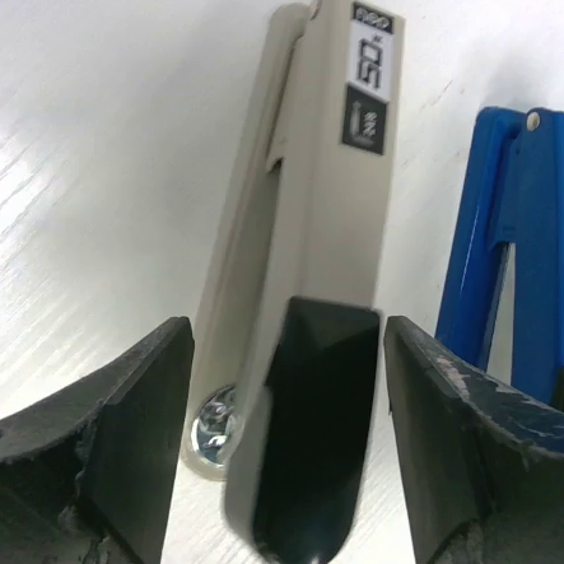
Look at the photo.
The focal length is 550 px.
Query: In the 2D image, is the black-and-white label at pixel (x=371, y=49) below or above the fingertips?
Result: above
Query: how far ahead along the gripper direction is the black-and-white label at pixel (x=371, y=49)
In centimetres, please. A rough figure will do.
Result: 5
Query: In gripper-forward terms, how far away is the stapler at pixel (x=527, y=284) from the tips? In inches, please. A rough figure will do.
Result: 1
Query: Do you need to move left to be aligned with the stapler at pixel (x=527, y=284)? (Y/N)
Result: N
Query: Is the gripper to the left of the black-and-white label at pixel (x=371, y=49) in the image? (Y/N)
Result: Y
